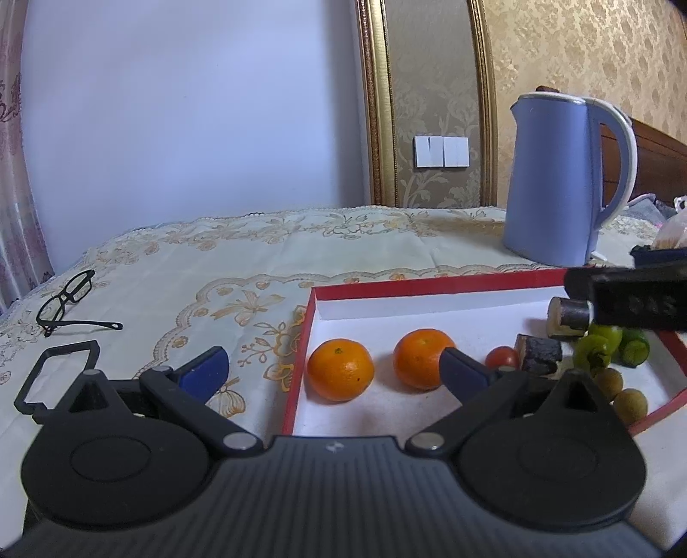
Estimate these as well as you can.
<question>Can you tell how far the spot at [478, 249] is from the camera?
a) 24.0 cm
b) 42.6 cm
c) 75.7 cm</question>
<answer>b)</answer>
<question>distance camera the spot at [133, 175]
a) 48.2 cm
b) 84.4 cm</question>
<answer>b)</answer>
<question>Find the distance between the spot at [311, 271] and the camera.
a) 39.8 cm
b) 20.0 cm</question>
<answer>a)</answer>
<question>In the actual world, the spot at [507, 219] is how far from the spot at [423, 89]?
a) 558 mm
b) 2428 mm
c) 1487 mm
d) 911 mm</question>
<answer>a)</answer>
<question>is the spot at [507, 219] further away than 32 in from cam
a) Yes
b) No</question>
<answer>b)</answer>
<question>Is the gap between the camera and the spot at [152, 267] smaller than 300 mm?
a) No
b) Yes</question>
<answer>a)</answer>
